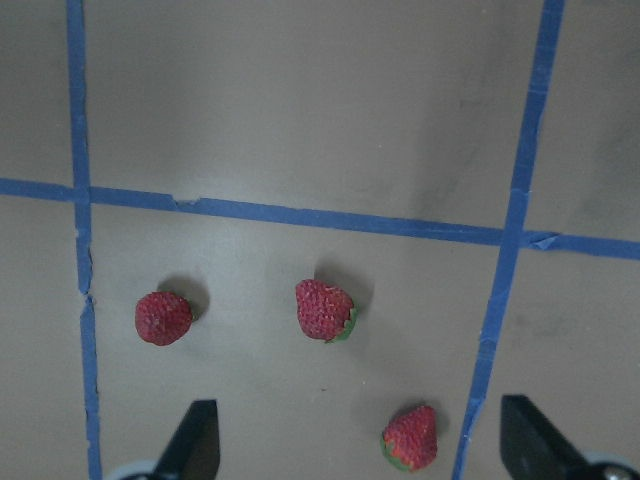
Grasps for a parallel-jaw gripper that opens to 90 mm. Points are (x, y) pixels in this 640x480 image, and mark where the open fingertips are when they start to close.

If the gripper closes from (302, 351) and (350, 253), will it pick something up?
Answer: Yes

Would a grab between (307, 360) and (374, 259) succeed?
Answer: Yes

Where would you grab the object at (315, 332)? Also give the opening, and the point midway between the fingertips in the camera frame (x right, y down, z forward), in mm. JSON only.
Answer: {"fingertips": [[303, 336], [347, 267]], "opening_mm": 50, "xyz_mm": [2, 35, 264]}

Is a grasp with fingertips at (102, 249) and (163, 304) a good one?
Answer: No

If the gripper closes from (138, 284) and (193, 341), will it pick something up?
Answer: Yes

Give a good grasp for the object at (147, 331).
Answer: [[131, 317], [210, 304]]

